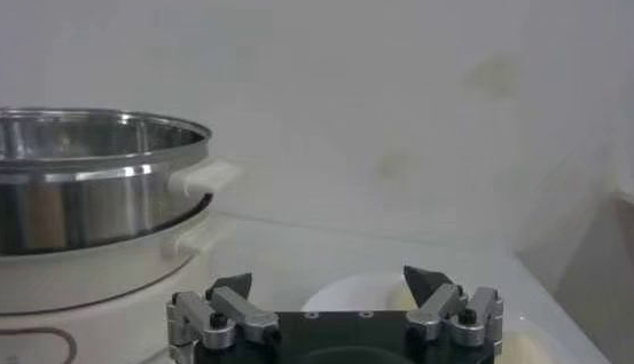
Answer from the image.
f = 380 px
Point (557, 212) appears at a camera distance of 71cm.
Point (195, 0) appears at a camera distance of 67cm.
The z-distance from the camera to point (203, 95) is 71cm.
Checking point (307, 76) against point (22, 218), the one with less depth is point (22, 218).
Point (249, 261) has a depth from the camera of 60cm.
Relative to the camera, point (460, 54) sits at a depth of 65cm.
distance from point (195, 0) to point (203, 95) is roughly 17cm
